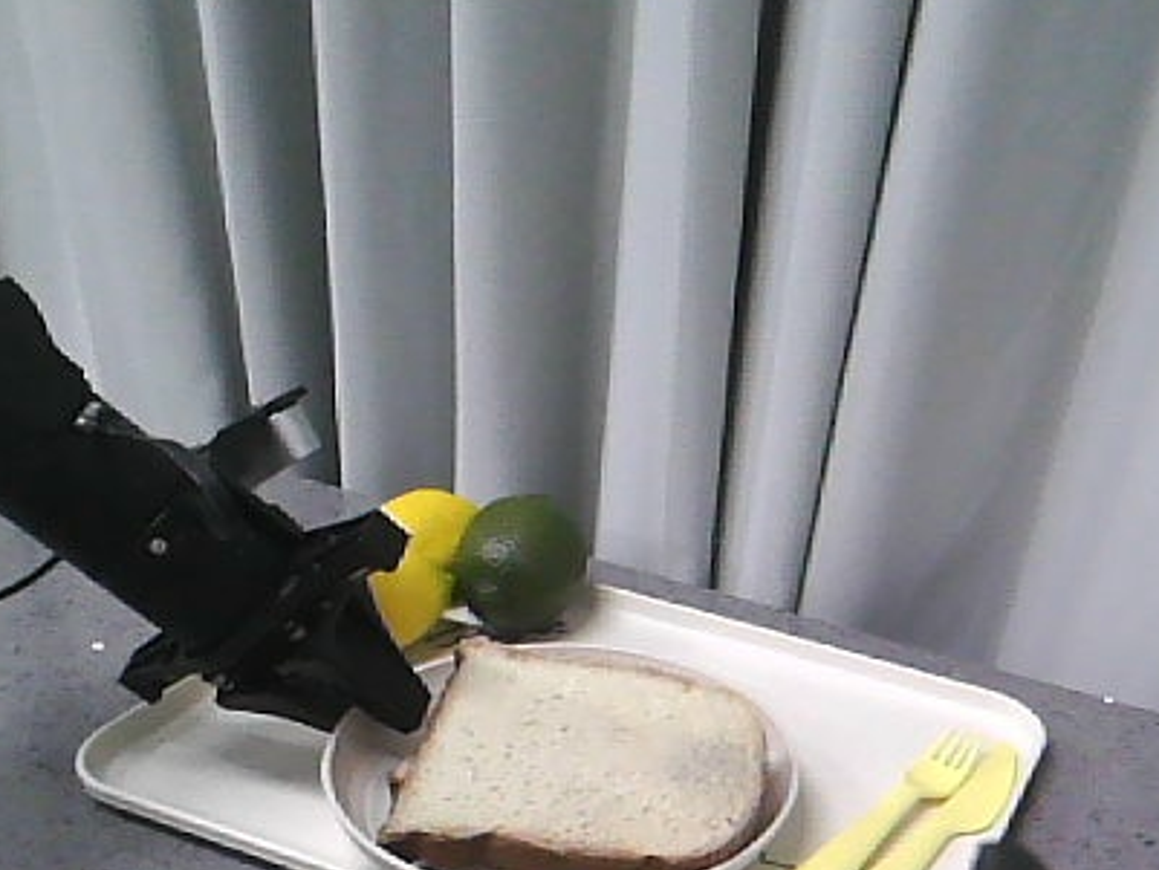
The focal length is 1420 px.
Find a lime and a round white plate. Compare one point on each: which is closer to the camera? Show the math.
Lime: pixel (521, 567), depth ~ 70.7 cm
Round white plate: pixel (365, 752), depth ~ 59.9 cm
Compare the depths: 59.9 < 70.7
Closer to the camera: round white plate
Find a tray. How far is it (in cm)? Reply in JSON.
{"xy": [192, 767], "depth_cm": 61.6}
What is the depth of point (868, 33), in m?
0.655
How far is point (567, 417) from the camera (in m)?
0.853
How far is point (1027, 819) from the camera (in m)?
0.641
